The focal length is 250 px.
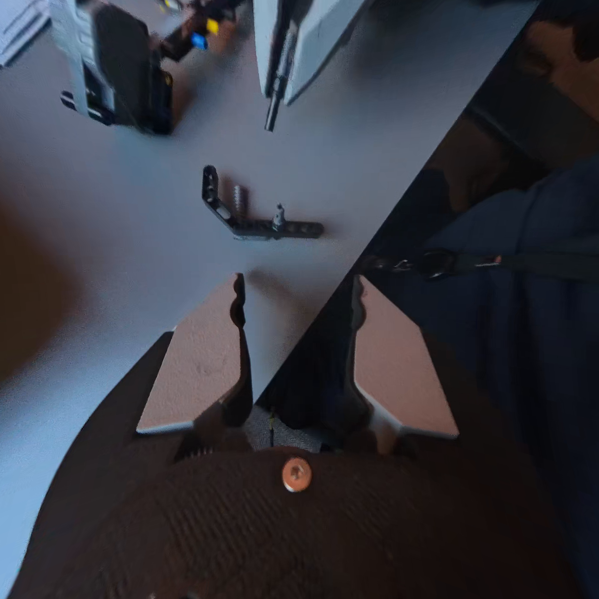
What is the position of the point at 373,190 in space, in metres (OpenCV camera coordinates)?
(0.052, -0.076, 0.176)

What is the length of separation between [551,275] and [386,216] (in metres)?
0.107

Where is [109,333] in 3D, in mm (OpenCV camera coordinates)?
(-110, 20, 146)

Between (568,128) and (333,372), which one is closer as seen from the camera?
(333,372)

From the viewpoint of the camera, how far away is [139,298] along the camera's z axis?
0.491ft

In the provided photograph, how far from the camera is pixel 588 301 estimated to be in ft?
0.452

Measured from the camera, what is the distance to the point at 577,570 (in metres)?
0.124

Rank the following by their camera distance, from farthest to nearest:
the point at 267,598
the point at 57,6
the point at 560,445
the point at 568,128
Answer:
the point at 568,128 > the point at 560,445 > the point at 57,6 > the point at 267,598

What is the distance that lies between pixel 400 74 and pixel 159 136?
177 mm

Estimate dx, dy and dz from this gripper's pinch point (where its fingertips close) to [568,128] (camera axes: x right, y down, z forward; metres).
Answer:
(0.319, -0.188, 0.145)

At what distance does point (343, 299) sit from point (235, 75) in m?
0.168

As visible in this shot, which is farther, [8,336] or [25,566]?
[8,336]

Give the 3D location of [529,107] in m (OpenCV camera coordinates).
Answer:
(0.268, -0.223, 0.293)

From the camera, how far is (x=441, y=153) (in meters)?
1.047

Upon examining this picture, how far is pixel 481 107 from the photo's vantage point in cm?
28.5

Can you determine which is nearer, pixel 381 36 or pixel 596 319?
pixel 596 319

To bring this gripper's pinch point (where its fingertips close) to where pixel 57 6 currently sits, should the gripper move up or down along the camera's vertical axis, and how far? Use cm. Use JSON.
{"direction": "up", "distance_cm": 11.1}

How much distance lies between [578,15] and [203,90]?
299 millimetres

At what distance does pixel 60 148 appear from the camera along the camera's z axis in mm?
150

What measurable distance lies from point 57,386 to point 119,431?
0.122 meters

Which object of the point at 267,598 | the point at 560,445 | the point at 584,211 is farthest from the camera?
the point at 584,211

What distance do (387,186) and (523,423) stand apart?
0.553ft

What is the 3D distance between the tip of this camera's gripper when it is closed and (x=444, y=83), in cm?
18.9

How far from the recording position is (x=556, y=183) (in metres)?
0.194

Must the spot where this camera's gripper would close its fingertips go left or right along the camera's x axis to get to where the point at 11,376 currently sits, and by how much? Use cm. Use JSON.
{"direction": "left", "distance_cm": 15.7}

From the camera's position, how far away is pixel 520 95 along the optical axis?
292 millimetres

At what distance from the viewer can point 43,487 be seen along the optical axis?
0.442 feet
